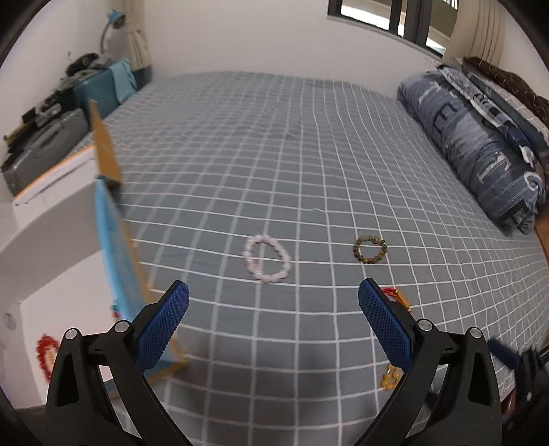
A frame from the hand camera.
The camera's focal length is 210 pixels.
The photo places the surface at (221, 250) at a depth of 29.1 cm.
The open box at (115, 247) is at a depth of 16.8 cm.
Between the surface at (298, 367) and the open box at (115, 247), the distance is 23.5 cm.
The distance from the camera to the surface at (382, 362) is 19.9 cm.
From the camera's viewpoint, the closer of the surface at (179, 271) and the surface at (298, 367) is the surface at (298, 367).
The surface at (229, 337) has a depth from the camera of 21.7 cm.
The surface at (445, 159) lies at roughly 62.3 cm from the camera.
